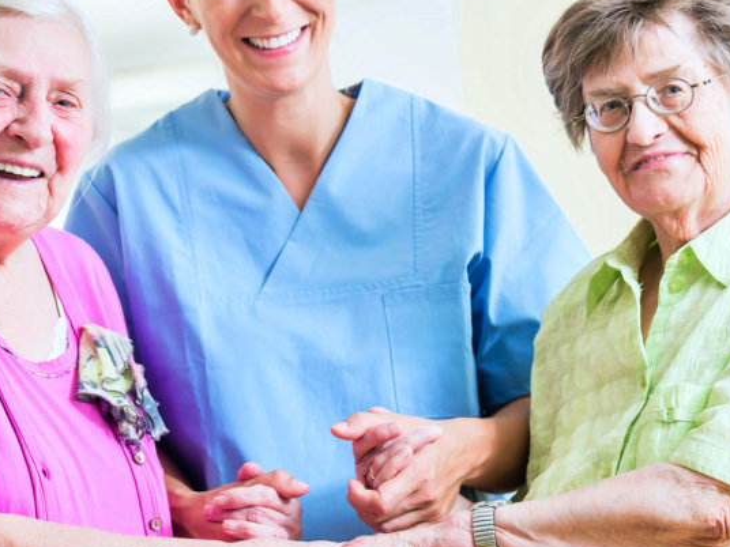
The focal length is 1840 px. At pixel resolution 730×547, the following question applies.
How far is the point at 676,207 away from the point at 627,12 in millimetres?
169

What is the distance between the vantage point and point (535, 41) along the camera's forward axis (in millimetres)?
4725

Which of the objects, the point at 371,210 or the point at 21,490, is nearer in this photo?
the point at 21,490

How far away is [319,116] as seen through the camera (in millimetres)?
1917

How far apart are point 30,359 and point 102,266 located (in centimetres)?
26

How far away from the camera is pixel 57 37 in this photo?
158 centimetres

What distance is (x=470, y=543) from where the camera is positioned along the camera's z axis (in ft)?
5.09

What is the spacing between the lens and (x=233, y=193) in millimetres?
1901

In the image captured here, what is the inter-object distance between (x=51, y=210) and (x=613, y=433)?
504 mm

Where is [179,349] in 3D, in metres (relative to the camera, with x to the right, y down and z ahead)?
(-0.18, 0.07, 1.82)

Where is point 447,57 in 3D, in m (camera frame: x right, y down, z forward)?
(0.20, -0.55, 4.82)

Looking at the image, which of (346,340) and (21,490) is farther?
(346,340)

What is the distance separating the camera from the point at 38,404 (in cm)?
154

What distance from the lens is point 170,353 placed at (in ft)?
5.96

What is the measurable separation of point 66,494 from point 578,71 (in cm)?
57

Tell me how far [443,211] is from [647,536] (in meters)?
0.48

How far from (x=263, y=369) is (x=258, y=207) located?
182mm

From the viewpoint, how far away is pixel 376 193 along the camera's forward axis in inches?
74.5

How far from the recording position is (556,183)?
469 centimetres

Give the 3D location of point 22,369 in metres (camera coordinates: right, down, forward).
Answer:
(-0.29, 0.08, 1.55)

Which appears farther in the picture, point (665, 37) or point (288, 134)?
point (288, 134)
